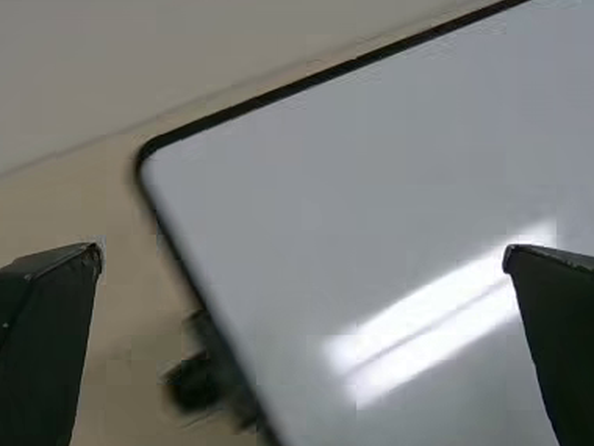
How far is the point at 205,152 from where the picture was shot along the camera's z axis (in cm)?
18.8

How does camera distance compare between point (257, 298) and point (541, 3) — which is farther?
point (541, 3)

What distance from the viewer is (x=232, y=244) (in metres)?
0.18

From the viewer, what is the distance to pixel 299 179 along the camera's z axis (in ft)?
0.62

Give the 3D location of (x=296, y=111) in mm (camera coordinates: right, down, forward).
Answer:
(-1, -36, 199)

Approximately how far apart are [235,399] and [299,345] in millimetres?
22

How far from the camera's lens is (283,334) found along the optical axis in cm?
16.6

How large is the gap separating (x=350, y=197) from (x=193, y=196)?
0.156 ft

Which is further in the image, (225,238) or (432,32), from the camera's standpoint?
(432,32)

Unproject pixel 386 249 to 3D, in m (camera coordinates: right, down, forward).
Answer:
(0.026, 0.008, 0.182)

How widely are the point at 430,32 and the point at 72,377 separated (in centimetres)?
18.8

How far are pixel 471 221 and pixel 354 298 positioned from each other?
0.04 m

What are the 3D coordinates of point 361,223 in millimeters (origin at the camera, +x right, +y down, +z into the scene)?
(19, 0, 184)

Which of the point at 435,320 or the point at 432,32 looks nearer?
the point at 435,320

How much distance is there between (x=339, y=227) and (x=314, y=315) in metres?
0.03

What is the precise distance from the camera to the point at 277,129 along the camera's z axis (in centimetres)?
19.5

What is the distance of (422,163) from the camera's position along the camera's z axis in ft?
0.64

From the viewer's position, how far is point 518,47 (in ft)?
0.73

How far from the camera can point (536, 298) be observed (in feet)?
0.33

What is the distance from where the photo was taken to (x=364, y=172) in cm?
19.2

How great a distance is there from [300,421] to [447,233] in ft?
0.23
